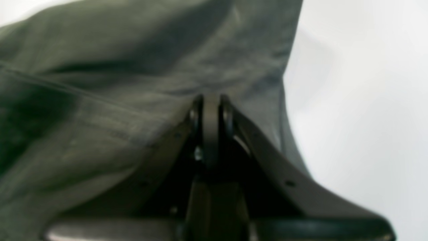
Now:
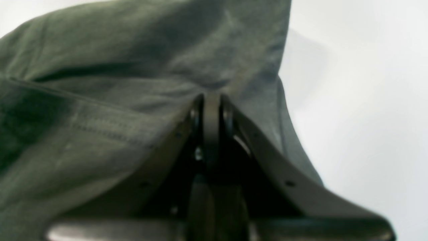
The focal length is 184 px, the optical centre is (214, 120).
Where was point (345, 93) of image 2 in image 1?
[320, 79]
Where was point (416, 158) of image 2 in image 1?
[375, 135]
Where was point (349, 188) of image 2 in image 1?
[316, 158]
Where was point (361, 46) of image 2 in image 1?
[338, 37]
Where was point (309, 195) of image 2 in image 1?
on the gripper
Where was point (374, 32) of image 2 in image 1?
[350, 25]
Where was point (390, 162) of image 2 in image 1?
[352, 138]
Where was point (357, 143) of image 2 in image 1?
[326, 121]
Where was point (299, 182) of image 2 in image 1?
on the gripper
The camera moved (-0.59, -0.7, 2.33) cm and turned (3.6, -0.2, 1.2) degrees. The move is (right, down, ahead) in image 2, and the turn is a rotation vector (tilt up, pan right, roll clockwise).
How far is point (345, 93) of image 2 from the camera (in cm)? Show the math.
Same point in image 1: (320, 79)
Lens distortion: small
Corrected for the turn = (320, 79) rotated by (-3.6, 0.2, -1.2) degrees = (319, 89)
Shift in x = 319 - 345 = -26 px
Pixels from centre = 319 - 214 = 105 px
Depth = (focal length · move right - pixels from centre · move ahead) / shift = (184 · (-0.59) - 105 · 2.33) / (-26) = (-108.56 - 244.65) / (-26) = -353.21 / (-26) = 13.6 cm
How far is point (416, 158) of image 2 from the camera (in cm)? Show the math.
Same point in image 1: (375, 135)
Lens distortion: too large to triangulate
Depth by eye ≈ 11.9 cm
